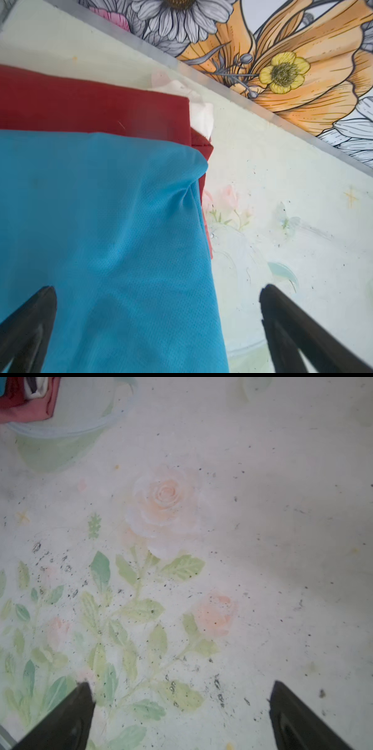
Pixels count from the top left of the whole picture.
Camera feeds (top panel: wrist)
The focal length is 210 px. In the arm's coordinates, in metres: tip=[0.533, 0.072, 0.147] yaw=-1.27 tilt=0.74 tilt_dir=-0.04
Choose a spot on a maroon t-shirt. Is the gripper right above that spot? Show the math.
Maroon t-shirt: at (49, 100)
Going straight down, the gripper lands at: (134, 277)
Gap right in the picture ≈ -0.068 m
Gap up in the picture ≈ 0.124 m
Picture right, in the arm's axes = (cos(yaw), sin(yaw)) = (cos(-1.27), sin(-1.27)) = (0.296, -0.955)
Picture up, in the arm's axes = (-sin(yaw), cos(yaw)) = (0.955, 0.296)
Move = gap right · picture right + gap up · picture up = -0.068 · (0.296, -0.955) + 0.124 · (0.955, 0.296) = (0.098, 0.102) m
Goal = tip + move = (0.533, 0.072) + (0.098, 0.102) = (0.631, 0.174) m
Distance to move = √(0.098² + 0.102²) = 0.141 m
Lined up (within 0.02 m)? 0.141 ≥ 0.02, so no
